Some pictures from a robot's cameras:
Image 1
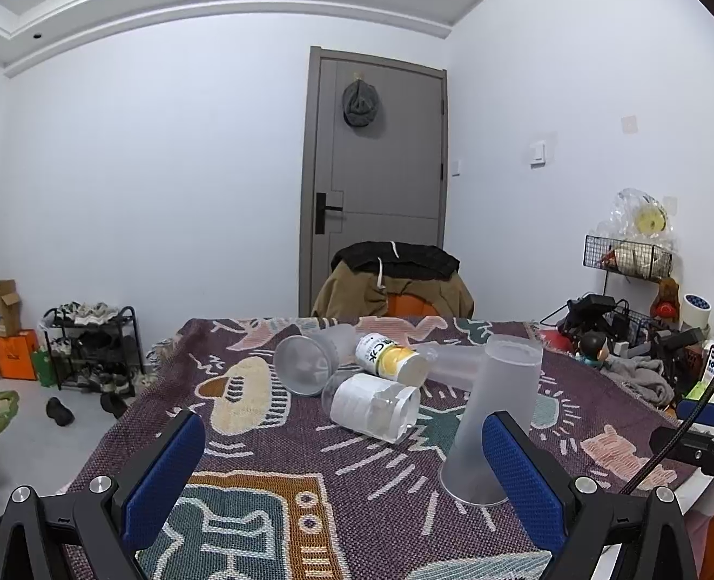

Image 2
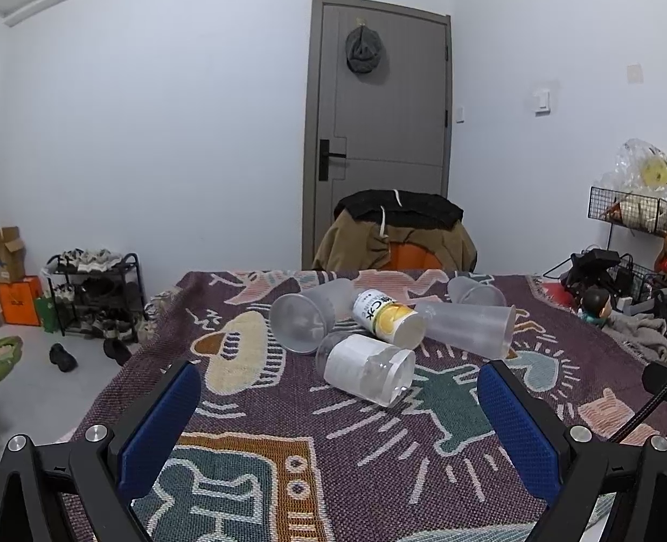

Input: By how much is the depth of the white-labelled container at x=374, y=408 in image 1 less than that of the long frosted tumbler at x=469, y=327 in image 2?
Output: 0.09 m
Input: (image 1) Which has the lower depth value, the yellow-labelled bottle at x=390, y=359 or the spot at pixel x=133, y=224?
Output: the yellow-labelled bottle at x=390, y=359
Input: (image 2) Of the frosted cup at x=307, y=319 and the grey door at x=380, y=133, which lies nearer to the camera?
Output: the frosted cup
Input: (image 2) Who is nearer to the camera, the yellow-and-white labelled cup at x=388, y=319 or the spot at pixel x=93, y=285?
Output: the yellow-and-white labelled cup at x=388, y=319
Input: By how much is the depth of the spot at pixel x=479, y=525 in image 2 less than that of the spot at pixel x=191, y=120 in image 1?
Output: 1.36 m
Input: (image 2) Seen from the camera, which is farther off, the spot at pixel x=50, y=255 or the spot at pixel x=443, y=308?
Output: the spot at pixel x=50, y=255
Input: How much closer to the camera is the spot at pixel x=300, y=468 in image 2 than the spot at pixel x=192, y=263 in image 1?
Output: 1.47 m
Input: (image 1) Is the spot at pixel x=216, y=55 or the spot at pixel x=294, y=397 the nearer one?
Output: the spot at pixel x=294, y=397
